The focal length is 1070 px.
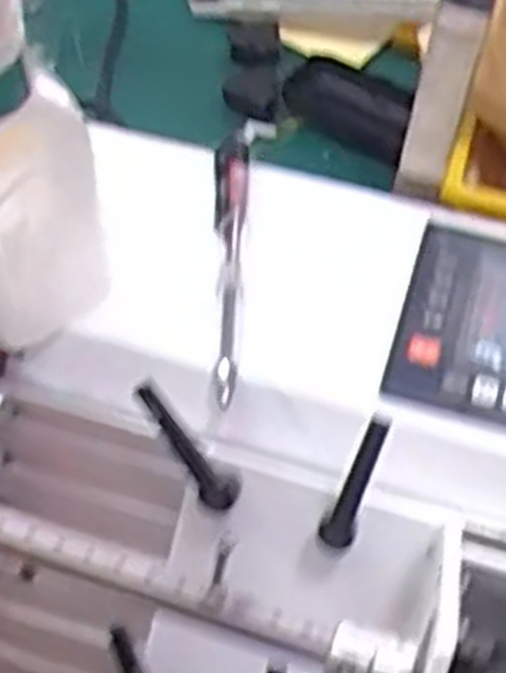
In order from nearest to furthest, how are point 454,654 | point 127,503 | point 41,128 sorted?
point 454,654 → point 41,128 → point 127,503

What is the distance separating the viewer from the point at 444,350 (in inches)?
16.98

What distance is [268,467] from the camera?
414 mm

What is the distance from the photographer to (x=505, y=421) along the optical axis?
420mm

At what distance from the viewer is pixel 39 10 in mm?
717

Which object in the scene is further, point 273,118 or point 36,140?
point 273,118

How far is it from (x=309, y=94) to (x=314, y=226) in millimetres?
263

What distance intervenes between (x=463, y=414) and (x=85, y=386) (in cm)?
15.4

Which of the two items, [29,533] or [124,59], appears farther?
[124,59]

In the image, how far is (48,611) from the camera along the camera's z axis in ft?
1.460

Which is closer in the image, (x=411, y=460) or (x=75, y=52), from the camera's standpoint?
(x=411, y=460)

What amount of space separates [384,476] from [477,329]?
0.254 ft

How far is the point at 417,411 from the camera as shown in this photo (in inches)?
16.53

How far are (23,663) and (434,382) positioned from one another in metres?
0.211

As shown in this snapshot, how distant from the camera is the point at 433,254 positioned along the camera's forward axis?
1.506 feet

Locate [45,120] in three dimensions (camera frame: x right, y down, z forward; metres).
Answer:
(-0.074, -0.077, 0.380)

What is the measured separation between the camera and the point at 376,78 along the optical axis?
2.461 ft

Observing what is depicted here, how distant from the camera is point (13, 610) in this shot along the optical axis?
0.446m

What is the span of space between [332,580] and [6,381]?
15.1cm

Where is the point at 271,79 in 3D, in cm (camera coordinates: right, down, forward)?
(1.3, -17.6, 73.2)

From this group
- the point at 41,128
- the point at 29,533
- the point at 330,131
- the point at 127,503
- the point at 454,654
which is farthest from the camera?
the point at 330,131

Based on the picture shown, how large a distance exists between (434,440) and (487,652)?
14.0 cm

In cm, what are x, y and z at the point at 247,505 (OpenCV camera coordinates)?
(-0.2, 6.5, 41.3)
